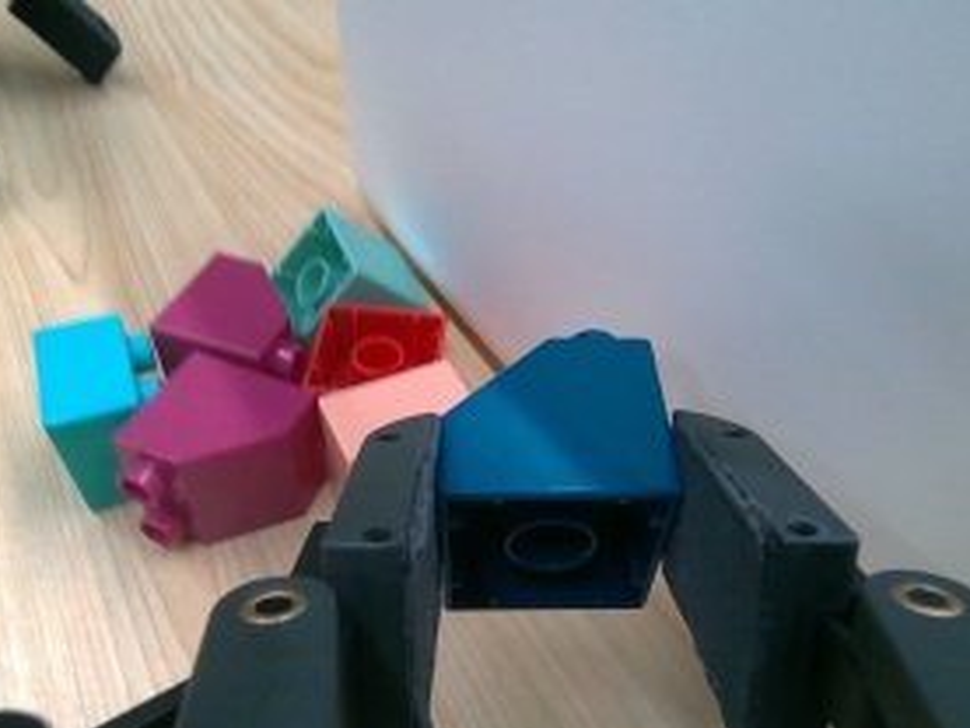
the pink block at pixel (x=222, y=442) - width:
4.0cm
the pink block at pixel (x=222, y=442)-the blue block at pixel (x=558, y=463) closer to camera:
The blue block
